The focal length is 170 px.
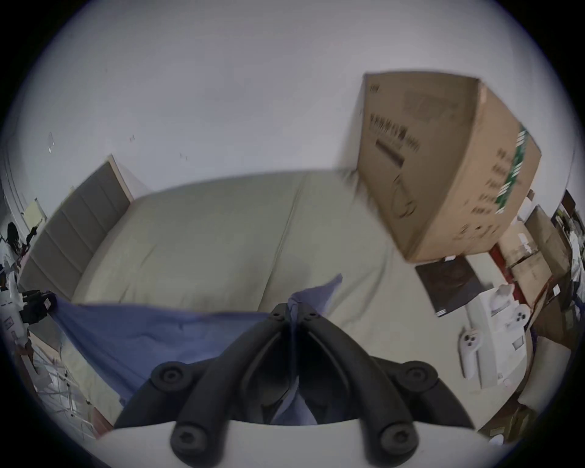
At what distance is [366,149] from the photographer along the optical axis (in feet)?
2.249

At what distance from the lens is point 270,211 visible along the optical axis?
2.007ft

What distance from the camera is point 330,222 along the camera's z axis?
556 millimetres

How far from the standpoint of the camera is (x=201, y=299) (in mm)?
389

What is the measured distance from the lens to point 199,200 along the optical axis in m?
0.704

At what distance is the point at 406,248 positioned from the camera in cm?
43.5

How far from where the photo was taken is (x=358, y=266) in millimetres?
435

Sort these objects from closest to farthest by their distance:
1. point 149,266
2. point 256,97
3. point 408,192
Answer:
point 408,192, point 149,266, point 256,97

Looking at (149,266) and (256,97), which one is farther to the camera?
(256,97)

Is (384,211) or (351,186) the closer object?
(384,211)

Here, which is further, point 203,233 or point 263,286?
point 203,233

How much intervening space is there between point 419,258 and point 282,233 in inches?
16.68

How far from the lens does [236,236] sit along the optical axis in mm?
535

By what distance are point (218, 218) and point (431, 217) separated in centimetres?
66.5

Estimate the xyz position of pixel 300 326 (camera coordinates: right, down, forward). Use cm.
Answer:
(0.4, 4.8, 8.2)

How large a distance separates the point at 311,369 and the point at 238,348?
4.2cm

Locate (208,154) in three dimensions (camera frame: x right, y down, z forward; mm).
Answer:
(-436, -413, 773)

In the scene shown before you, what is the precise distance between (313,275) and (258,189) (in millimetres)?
461

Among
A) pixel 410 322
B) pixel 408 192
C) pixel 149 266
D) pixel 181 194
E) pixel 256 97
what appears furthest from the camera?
pixel 181 194

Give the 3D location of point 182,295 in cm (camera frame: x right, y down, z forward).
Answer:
(-29.9, 16.7, 39.3)

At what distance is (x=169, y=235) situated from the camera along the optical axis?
0.562 metres

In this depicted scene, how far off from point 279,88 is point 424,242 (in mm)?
785

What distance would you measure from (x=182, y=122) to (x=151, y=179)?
0.450m
